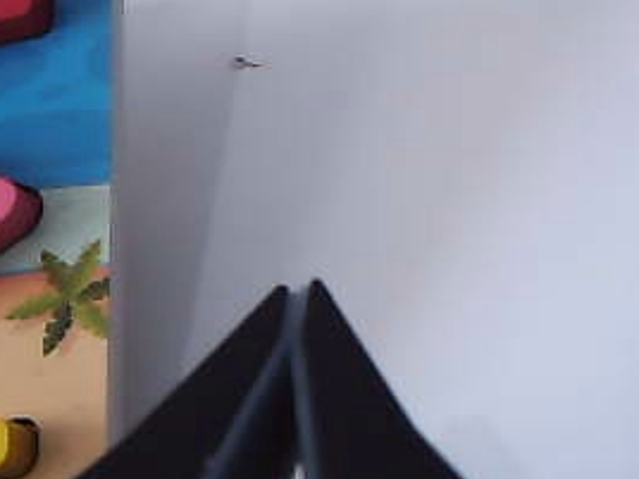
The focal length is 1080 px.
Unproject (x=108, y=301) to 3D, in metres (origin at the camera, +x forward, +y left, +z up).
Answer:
(0.199, 0.038, -0.011)

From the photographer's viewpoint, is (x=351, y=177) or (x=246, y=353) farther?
(x=351, y=177)

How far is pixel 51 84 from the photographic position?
0.219 metres

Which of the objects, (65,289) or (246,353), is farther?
(65,289)

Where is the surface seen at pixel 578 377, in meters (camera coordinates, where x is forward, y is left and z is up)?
(0.195, -0.046, -0.024)

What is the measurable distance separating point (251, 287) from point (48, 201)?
1.80 inches

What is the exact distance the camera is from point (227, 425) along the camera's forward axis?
0.088 meters

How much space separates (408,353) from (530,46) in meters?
0.090

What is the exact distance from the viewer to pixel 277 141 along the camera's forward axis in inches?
10.12

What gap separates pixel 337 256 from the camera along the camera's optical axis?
228 millimetres

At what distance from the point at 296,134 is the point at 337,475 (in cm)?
18.3

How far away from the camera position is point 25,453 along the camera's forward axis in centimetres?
18.9

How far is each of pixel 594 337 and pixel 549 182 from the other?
0.132 feet

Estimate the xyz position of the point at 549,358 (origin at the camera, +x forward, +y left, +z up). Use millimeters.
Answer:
(199, -42, -22)

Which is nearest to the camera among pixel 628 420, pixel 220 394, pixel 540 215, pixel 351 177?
pixel 220 394

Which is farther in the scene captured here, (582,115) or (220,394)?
(582,115)

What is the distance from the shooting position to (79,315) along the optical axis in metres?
0.199

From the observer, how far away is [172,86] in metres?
0.282

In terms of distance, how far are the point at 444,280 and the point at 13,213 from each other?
83 millimetres

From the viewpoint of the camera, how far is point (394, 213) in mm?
232

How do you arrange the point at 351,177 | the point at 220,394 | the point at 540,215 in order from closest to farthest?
1. the point at 220,394
2. the point at 540,215
3. the point at 351,177

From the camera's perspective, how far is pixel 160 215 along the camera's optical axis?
9.88 inches

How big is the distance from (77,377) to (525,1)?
14.6 cm
